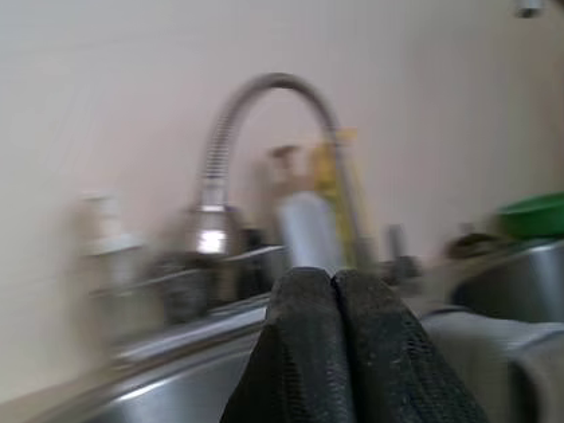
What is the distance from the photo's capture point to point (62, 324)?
0.550 meters

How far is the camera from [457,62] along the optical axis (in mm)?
798

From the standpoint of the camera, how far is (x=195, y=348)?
1.730 feet

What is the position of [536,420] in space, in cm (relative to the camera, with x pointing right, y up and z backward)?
(13.4, -11.0, -27.8)

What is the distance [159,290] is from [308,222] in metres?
0.174

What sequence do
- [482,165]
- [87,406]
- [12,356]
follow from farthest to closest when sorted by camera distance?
[482,165]
[12,356]
[87,406]

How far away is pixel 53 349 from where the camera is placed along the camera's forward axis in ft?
1.789

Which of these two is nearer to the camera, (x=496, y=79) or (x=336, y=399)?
(x=336, y=399)

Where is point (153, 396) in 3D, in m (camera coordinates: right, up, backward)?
(-0.112, -0.162, -0.474)

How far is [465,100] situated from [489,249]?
0.761ft

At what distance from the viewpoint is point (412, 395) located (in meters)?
0.061

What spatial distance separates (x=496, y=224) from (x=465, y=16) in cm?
31.3

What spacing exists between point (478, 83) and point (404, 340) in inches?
31.98

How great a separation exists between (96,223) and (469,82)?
1.852ft

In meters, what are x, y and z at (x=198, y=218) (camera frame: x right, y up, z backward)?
(-0.058, -0.005, -0.380)

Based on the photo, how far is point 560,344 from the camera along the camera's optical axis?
13.39 inches

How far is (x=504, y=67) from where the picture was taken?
82.2cm

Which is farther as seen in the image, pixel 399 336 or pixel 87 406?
pixel 87 406

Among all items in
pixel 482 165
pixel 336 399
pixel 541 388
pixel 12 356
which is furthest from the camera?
pixel 482 165

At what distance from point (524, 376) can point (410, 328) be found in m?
0.301

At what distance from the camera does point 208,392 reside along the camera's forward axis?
49.5 centimetres

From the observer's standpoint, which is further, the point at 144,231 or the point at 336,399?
the point at 144,231

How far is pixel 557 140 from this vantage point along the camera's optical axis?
2.748 feet
